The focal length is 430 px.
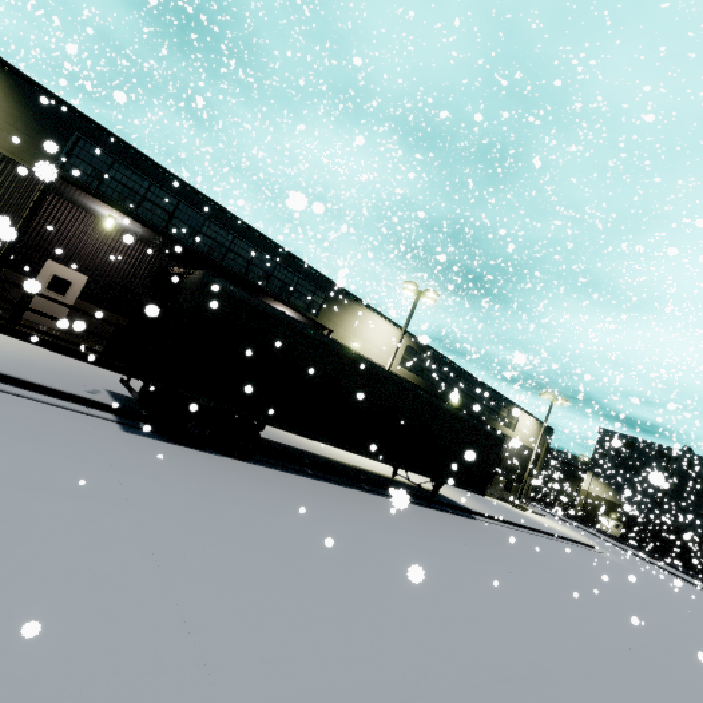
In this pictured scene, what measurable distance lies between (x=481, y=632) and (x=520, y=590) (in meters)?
4.35

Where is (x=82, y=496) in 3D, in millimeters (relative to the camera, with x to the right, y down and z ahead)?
(-3396, 1824, 5650)

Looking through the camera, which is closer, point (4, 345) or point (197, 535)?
point (197, 535)

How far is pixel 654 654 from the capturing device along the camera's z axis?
32.1ft

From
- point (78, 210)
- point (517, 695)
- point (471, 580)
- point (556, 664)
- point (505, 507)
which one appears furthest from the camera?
point (505, 507)

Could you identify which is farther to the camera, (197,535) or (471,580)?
(471,580)

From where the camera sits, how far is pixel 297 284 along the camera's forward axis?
2212cm

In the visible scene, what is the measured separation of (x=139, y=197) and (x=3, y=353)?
9194mm

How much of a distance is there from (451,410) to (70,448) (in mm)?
12580

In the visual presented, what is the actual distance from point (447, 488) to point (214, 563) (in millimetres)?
21264

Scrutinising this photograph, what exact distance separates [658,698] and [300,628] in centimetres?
679

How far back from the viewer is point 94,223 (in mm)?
18077

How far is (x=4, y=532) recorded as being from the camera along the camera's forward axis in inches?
168

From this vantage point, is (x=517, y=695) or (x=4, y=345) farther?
(x=4, y=345)

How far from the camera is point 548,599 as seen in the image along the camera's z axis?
10611 millimetres

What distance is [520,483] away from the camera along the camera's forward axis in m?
39.0

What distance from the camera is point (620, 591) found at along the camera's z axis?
54.5 feet

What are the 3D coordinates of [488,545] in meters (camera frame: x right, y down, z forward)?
(4.56, 6.38, 14.21)

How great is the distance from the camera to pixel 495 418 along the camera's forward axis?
3516cm

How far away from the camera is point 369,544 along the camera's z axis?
8.80 meters

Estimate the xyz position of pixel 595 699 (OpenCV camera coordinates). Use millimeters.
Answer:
(3454, 4890, 6103)

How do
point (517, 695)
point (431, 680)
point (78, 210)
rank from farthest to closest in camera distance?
1. point (78, 210)
2. point (517, 695)
3. point (431, 680)

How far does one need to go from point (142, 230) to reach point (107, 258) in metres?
3.22
